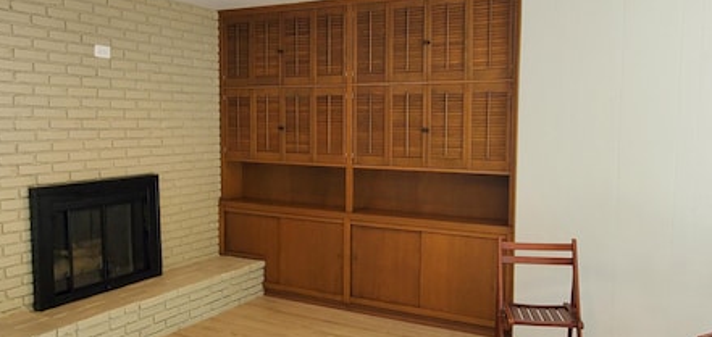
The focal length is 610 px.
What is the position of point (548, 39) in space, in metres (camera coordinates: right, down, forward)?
(1.15, -0.77, 3.66)

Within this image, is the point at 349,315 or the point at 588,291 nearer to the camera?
the point at 588,291

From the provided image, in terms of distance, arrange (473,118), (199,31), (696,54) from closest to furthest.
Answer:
(696,54) < (473,118) < (199,31)

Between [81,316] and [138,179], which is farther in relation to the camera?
[138,179]

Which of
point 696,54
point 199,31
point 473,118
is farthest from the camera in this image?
point 199,31

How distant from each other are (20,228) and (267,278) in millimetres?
1907

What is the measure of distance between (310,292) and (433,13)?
225cm

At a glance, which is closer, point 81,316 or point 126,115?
point 81,316

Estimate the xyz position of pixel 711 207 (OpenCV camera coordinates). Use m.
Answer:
(1.91, 0.21, 3.28)

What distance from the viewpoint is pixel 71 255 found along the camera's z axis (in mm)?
3772

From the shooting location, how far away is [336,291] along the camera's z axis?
14.9 feet

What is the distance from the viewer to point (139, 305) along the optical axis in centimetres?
376

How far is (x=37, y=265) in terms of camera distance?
3.55 m

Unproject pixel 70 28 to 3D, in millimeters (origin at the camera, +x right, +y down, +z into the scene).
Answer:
(-1766, -867, 3742)

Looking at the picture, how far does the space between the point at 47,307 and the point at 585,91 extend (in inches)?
135

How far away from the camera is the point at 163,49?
4.42 metres

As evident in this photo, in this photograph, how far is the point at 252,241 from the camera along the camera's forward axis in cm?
487

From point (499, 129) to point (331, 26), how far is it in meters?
1.46

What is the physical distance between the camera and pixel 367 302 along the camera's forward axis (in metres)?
4.43

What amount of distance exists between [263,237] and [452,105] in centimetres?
186

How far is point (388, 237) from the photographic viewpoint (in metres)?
4.33

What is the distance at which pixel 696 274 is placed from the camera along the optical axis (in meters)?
3.33

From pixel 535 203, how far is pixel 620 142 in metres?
0.61
